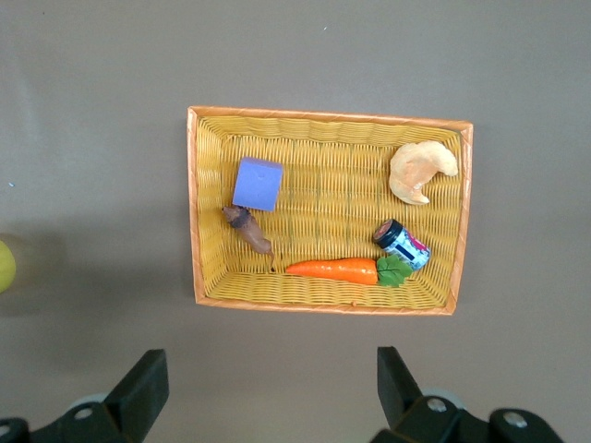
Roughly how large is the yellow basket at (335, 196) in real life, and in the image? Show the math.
Actual size ≈ 39.3 cm
Opposite edges: (190, 205), (468, 219)
Size in pixels = √((468 - 190)² + (219 - 205)²) = 278 px
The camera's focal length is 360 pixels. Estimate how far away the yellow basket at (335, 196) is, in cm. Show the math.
Distance from the camera = focal length · actual size / size in pixels = 360 · 39.3 / 278 = 50.9 cm
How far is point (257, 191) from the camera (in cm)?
49.8
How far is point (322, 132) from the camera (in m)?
0.514
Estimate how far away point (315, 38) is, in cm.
52.5
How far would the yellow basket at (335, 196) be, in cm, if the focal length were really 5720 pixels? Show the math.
Distance from the camera = focal length · actual size / size in pixels = 5720 · 39.3 / 278 = 808.6 cm
